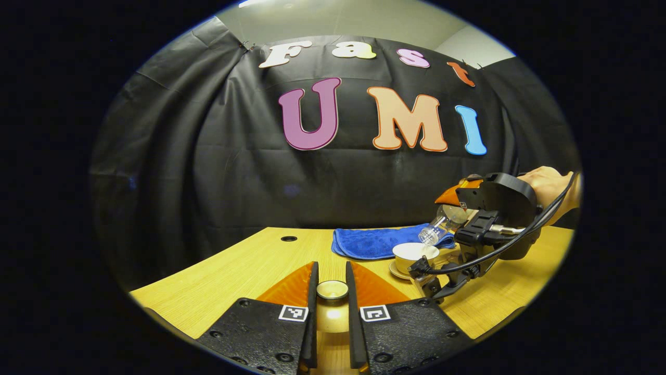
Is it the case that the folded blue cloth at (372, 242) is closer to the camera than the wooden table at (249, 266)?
No

